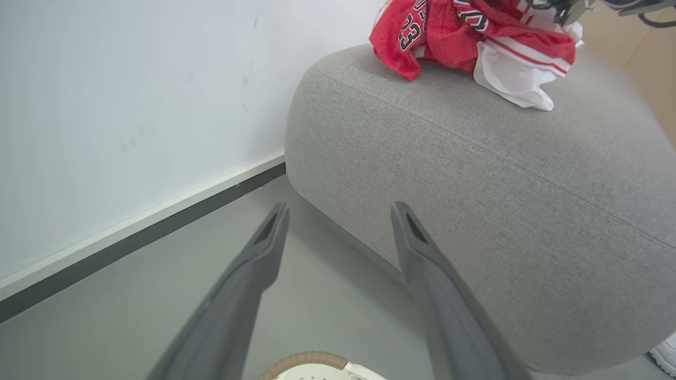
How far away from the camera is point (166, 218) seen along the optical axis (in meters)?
0.469

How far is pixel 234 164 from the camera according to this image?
536 mm

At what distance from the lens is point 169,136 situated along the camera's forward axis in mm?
405

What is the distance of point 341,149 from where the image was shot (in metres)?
0.363

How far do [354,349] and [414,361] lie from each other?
101mm

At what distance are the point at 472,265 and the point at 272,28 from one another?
495mm

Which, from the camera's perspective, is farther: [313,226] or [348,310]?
[313,226]

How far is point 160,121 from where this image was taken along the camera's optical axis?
0.382m

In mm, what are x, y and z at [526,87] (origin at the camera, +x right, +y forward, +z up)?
(217, 290, 132)

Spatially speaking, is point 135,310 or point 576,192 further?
point 135,310

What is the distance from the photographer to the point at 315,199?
44.7cm

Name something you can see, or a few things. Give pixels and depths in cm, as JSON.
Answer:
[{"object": "clothing", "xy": [454, 37], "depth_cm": 29.0}]

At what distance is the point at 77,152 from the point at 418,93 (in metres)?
0.453

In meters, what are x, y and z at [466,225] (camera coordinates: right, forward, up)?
(0.145, 0.293, -0.028)

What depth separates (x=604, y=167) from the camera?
24.9 cm

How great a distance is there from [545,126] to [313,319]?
0.426m

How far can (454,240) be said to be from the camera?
0.308 m

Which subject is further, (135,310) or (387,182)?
(135,310)
